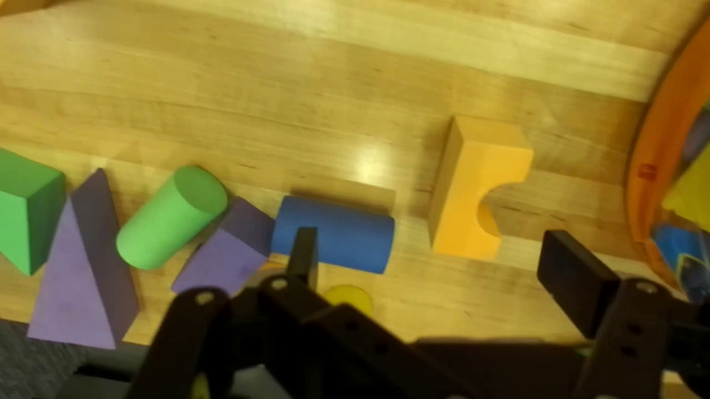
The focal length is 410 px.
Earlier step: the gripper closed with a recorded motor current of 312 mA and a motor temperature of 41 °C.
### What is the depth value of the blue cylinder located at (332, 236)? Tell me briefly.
About 24.9 cm from the camera.

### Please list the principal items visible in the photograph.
Green, purple, blue and orange blocks, an orange container, a black gripper, a tabletop

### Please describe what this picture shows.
A black gripper is positioned above a wooden surface on which several colourful geometric blocks lie, with part of an orange container holding further items at the right edge.

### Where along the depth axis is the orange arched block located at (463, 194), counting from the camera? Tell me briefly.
22.2 cm from the camera.

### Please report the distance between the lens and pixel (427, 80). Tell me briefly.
23.4 cm from the camera.

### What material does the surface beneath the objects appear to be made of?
The surface appears to be made of light-coloured wood.

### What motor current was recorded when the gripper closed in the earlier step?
312 mA

